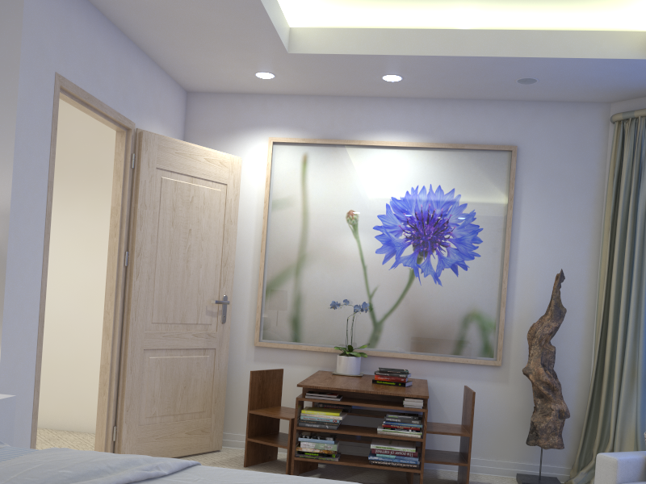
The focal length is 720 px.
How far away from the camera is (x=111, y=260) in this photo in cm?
418

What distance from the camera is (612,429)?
4.37 metres

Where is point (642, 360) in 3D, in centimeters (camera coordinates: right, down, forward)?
(193, 72, 433)

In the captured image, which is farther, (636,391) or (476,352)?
(476,352)

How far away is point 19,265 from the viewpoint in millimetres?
3113

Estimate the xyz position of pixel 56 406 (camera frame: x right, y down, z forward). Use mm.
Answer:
(-1957, 1201, 5117)

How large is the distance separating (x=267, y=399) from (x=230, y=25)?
227cm

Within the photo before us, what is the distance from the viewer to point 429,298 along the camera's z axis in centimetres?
483

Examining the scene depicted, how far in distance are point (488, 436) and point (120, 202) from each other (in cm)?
280

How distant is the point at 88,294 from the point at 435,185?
2595 mm

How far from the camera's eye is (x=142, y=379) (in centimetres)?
427

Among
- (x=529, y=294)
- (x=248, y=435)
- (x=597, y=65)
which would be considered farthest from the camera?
(x=529, y=294)

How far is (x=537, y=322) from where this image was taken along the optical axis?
14.9 ft

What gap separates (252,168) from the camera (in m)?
5.08

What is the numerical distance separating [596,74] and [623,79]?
0.62 feet

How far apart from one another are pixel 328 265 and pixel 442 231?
2.65 ft

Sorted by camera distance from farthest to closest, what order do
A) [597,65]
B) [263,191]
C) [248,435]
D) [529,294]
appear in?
[263,191] → [529,294] → [248,435] → [597,65]

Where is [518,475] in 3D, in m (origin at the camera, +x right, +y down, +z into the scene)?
(1.26, 1.51, 4.53)

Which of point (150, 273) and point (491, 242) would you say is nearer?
point (150, 273)

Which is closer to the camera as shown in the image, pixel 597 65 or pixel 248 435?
pixel 597 65

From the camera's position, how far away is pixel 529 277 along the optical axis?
4.77 metres

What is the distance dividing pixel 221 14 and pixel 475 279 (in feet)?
7.65

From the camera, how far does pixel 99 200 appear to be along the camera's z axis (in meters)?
5.21
